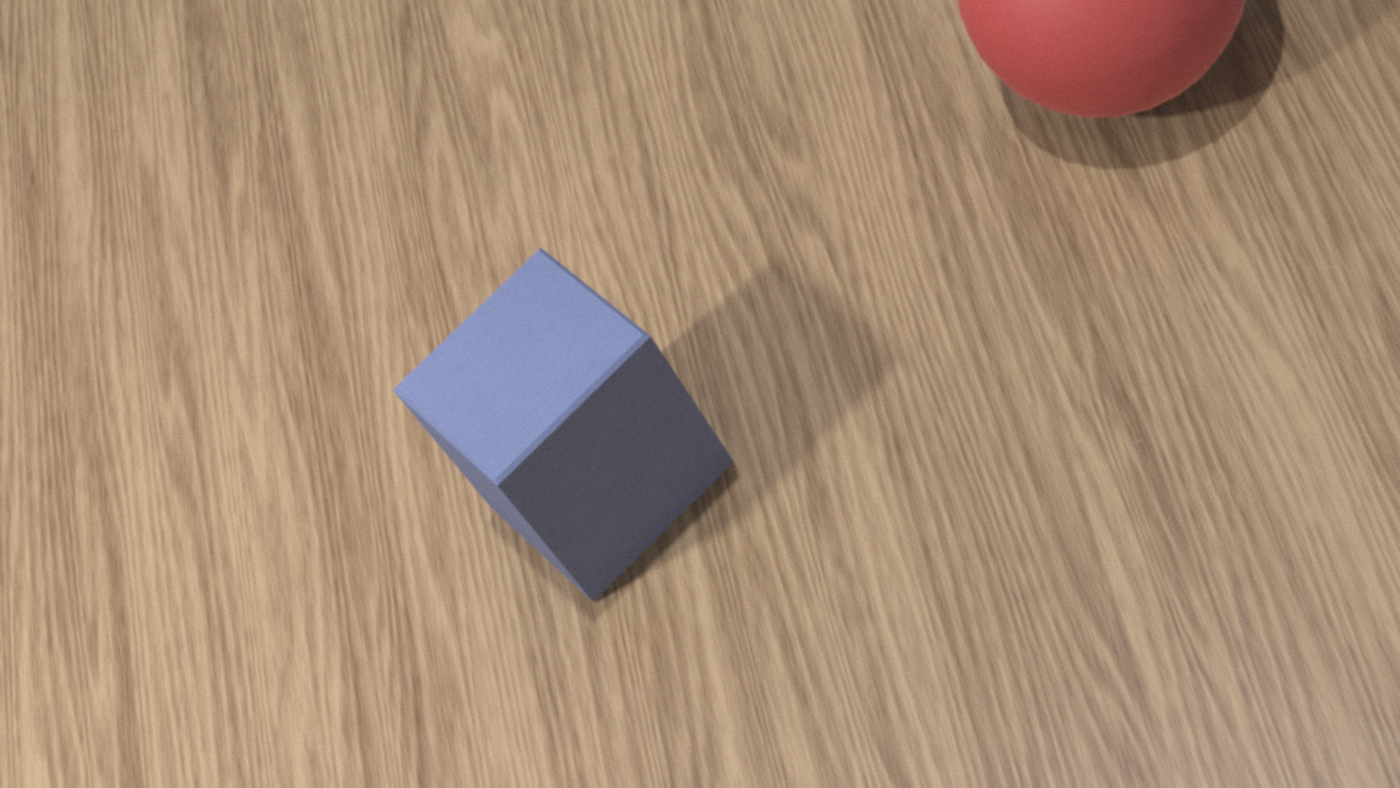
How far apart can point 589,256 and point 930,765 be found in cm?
21.5

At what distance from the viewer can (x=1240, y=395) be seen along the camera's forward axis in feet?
2.325

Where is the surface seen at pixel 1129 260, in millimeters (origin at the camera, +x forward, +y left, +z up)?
(744, -123, 38)

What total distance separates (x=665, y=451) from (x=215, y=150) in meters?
0.251

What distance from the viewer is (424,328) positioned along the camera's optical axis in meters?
0.821

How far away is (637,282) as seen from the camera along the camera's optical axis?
31.55 inches

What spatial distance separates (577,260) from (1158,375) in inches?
7.64

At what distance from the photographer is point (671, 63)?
844mm

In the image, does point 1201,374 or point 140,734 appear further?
point 140,734

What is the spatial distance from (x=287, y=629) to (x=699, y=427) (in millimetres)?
145

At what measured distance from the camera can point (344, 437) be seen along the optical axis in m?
0.809

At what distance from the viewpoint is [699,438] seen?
0.736 m

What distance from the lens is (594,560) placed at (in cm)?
73.4

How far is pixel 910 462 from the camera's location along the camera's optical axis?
28.88 inches

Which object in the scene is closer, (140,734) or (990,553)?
(990,553)

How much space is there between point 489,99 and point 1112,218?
225 millimetres

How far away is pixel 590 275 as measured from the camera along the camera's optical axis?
809 mm

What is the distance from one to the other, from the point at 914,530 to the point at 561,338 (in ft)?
0.368

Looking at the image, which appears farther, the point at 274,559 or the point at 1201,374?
the point at 274,559

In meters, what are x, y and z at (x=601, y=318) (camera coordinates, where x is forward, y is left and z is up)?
(0.705, 0.027, 0.021)

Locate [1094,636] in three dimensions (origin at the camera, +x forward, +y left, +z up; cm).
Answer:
(68.6, -10.4, -6.4)
